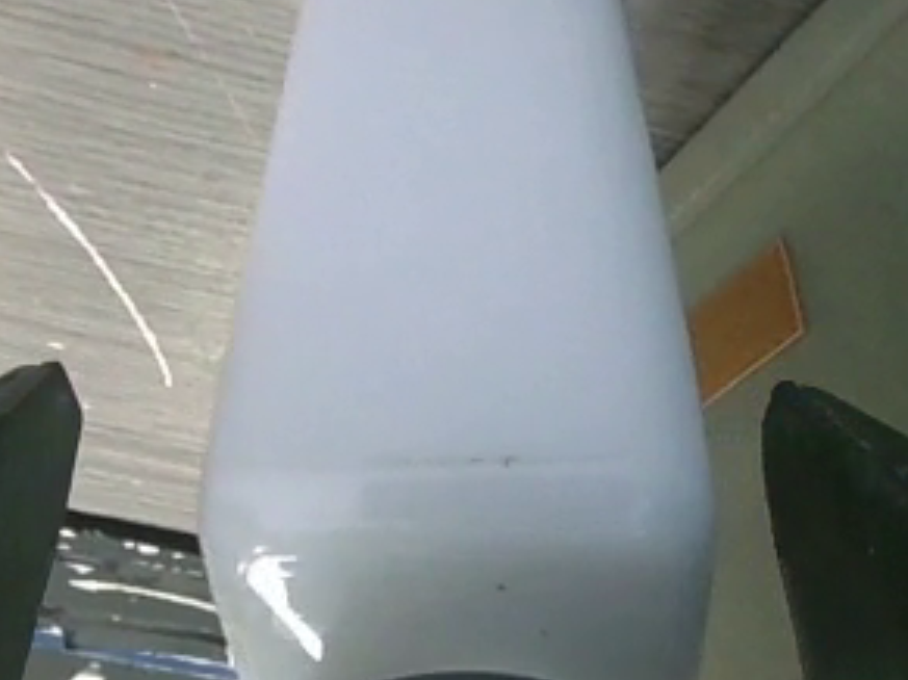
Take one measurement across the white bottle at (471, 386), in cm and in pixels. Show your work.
Actual span ≈ 4.3 cm
Edges: (223, 386), (694, 386)
Span in pixels = 694 − 223 = 471 px
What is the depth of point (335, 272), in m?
0.120
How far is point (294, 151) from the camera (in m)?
0.140
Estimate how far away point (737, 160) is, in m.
0.260
